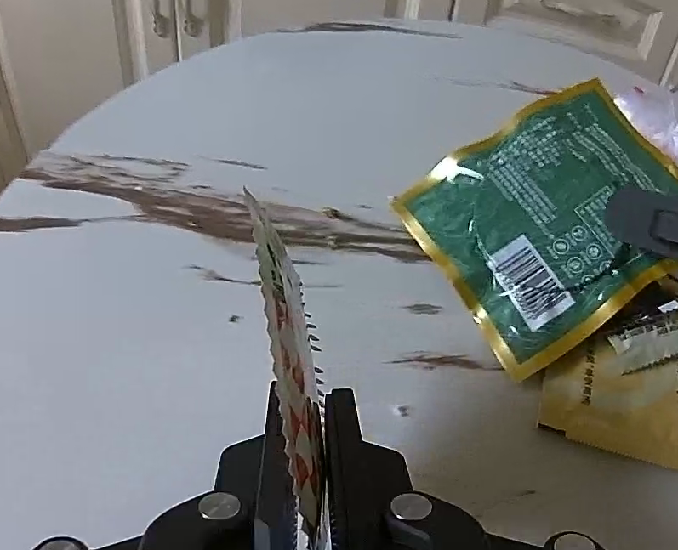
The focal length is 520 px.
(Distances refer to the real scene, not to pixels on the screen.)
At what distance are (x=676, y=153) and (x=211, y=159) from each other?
23.2cm

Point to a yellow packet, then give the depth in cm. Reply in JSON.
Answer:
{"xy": [638, 404], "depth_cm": 17.2}

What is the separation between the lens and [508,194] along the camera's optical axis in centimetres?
20.1

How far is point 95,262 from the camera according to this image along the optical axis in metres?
0.193

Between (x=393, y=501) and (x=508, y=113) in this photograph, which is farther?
(x=508, y=113)

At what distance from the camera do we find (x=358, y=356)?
0.591ft

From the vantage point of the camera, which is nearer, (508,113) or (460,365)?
(460,365)

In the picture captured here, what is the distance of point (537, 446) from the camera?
0.164 meters

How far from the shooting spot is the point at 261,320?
0.612 ft

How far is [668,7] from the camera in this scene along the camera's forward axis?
2.199 ft

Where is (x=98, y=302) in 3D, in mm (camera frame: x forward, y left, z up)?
(181, 87, -10)

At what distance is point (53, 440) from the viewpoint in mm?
144

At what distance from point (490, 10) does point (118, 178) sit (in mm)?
676

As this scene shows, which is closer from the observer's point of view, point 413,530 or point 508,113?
point 413,530

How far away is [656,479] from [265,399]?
140mm

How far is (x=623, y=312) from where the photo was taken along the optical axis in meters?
0.190

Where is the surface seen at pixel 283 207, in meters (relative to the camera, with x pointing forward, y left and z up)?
(0.225, 0.023, 0.028)

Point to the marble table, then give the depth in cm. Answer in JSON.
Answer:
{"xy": [102, 336], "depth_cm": 17.2}

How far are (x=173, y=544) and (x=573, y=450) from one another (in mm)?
141

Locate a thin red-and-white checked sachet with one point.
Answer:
(287,319)
